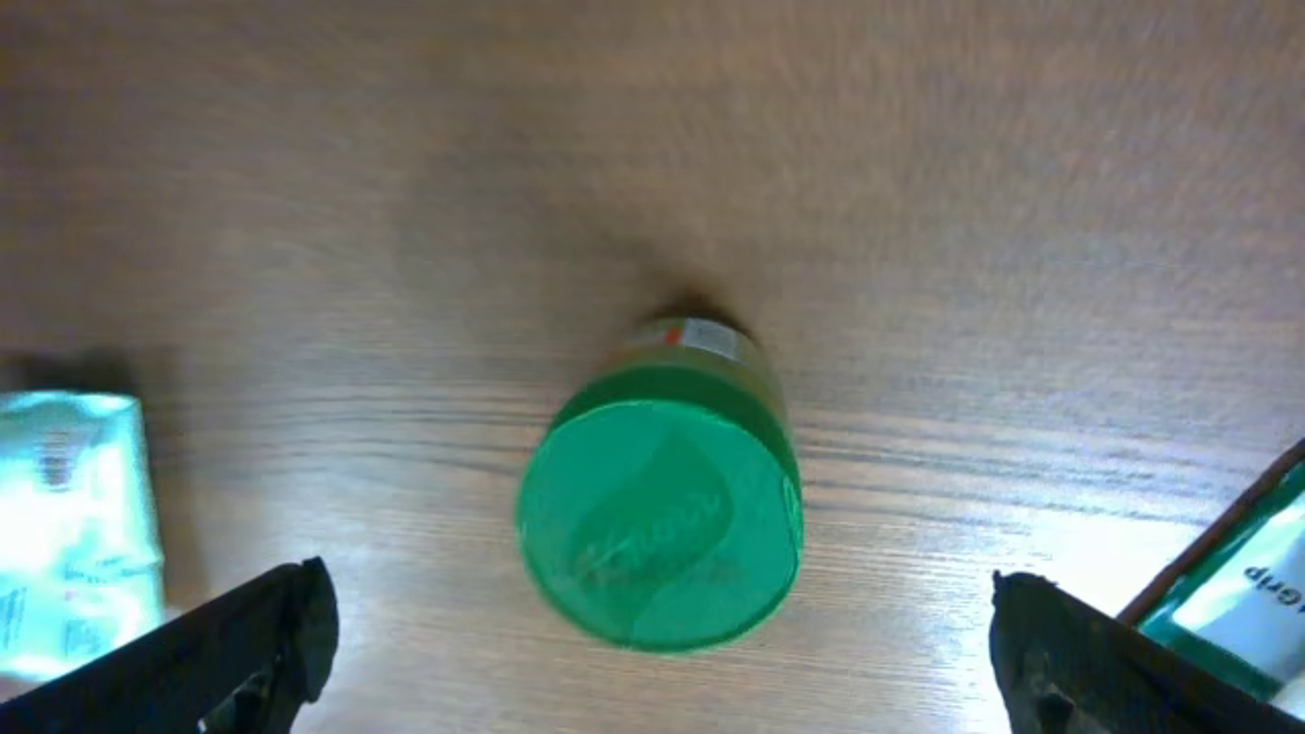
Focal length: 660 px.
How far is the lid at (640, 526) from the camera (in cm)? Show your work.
Actual size ≈ 6.2 cm
Edge pixels: (520, 526), (798, 526)
Apparent size = 798 - 520 = 278 px
Distance = focal length · actual size / apparent size = 660 · 6.2 / 278 = 14.7 cm
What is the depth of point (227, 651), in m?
0.076
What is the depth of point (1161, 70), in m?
0.182
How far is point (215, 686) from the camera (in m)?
0.074
